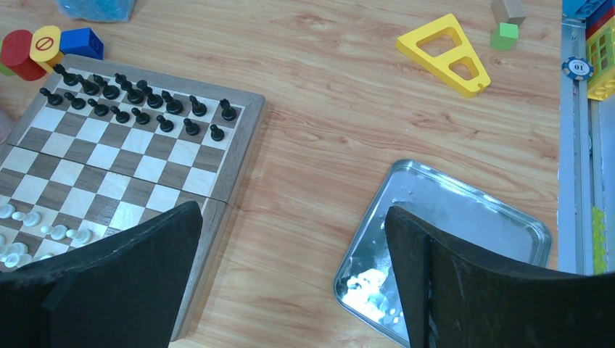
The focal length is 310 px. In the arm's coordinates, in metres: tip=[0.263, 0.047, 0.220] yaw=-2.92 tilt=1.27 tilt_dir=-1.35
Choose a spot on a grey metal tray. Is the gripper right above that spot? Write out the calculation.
Grey metal tray: at (455, 206)
Spot straight below the gripper: (300, 262)
Offset right in the image: about 0.176 m
Offset up in the image: about 0.060 m
Image right, in the arm's axes = (cos(yaw), sin(yaw)) = (cos(-2.92), sin(-2.92)) = (-0.976, -0.220)
Image up, in the arm's axes = (-sin(yaw), cos(yaw)) = (0.220, -0.976)
Move = offset right * image right + offset up * image up = 0.176 * (-0.976, -0.220) + 0.060 * (0.220, -0.976) = (-0.159, -0.097) m
New position = tip + move = (0.263, 0.047) + (-0.159, -0.097) = (0.104, -0.050) m
Distance to move = sqrt((-0.159)^2 + (-0.097)^2) = 0.186 m
Lined up (within 0.02 m)? 0.186 >= 0.02, so no
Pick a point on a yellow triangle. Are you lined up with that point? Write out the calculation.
Yellow triangle: at (439, 64)
Spot straight below the gripper: (300, 262)
Offset right in the image: about 0.184 m
Offset up in the image: about 0.253 m
Image right, in the arm's axes = (cos(yaw), sin(yaw)) = (cos(-2.92), sin(-2.92)) = (-0.976, -0.220)
Image up, in the arm's axes = (-sin(yaw), cos(yaw)) = (0.220, -0.976)
Move = offset right * image right + offset up * image up = 0.184 * (-0.976, -0.220) + 0.253 * (0.220, -0.976) = (-0.124, -0.287) m
New position = tip + move = (0.263, 0.047) + (-0.124, -0.287) = (0.139, -0.240) m
Distance to move = sqrt((-0.124)^2 + (-0.287)^2) = 0.313 m
Lined up (within 0.02 m)? 0.313 >= 0.02, so no
